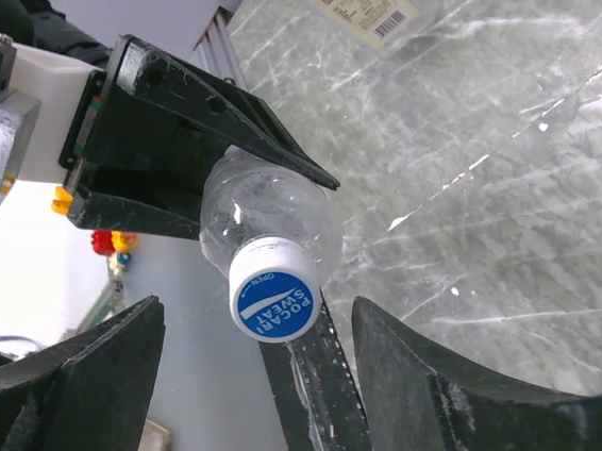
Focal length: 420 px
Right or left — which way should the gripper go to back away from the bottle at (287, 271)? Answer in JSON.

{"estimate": "left"}

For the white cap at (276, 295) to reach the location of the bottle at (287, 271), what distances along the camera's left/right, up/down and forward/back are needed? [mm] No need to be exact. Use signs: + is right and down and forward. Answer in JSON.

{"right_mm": 4, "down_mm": -8, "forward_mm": -4}

